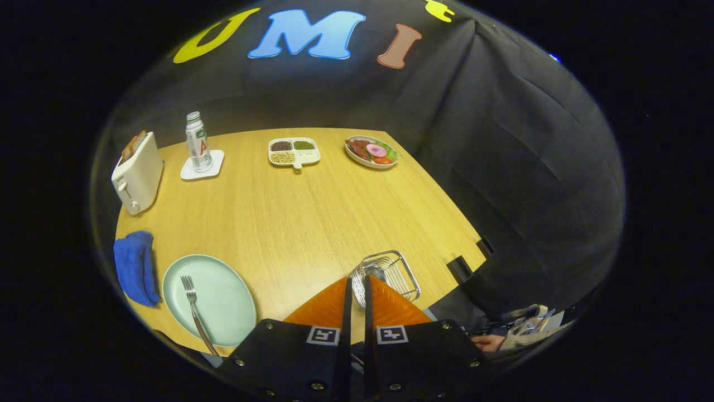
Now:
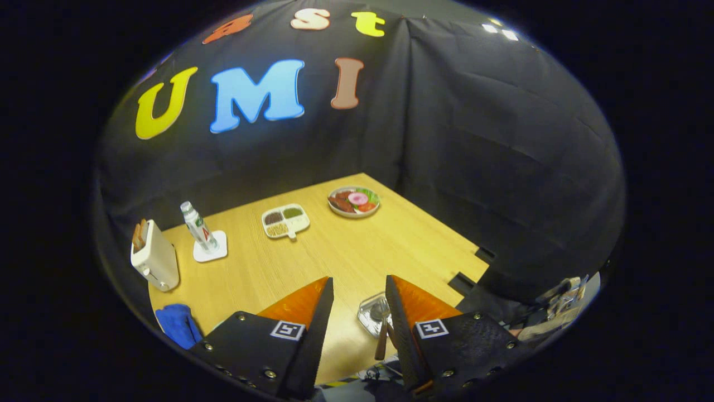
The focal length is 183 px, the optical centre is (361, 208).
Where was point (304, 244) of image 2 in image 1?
[308, 178]
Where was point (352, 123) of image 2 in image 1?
[391, 82]
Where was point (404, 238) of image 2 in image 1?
[411, 202]
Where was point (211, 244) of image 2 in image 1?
[204, 161]
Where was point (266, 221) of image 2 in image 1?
[273, 147]
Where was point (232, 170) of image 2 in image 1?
[254, 95]
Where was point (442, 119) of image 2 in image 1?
[481, 106]
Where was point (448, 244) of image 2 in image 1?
[452, 222]
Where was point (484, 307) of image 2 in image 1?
[452, 302]
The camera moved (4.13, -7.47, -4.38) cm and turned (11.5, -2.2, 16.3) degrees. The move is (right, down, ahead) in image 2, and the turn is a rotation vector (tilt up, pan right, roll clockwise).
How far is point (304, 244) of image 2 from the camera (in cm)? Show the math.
In image 1: (308, 178)
Lens distortion: too large to triangulate
Depth ~ 55.2 cm
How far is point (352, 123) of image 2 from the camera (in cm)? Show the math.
In image 1: (391, 82)
Lens distortion: too large to triangulate
Depth ~ 83.7 cm
